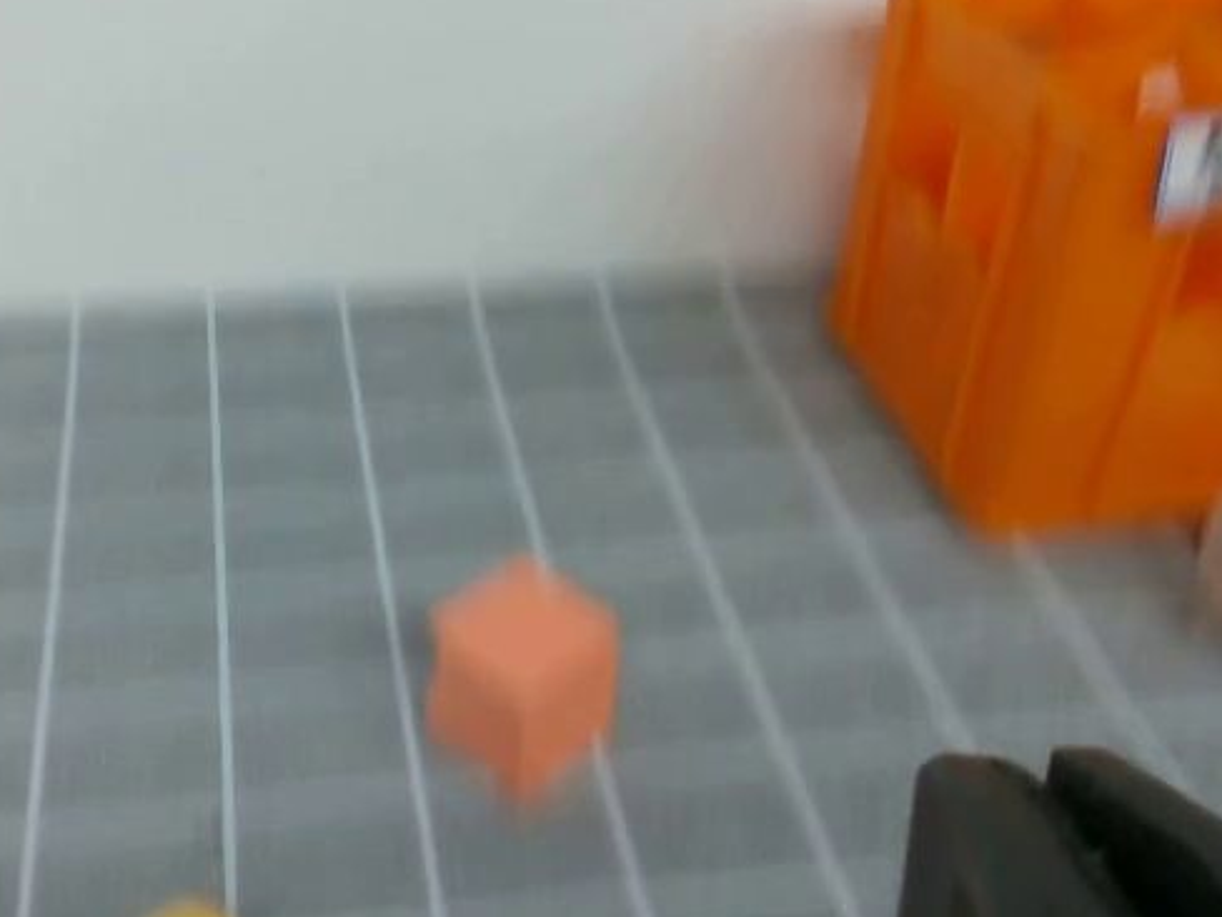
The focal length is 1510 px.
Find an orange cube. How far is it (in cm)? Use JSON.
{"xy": [522, 670], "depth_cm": 37.9}
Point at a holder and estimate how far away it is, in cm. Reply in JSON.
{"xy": [1050, 236], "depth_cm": 42.2}
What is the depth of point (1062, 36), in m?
0.52
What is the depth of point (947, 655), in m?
0.44
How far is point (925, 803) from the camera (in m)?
0.11
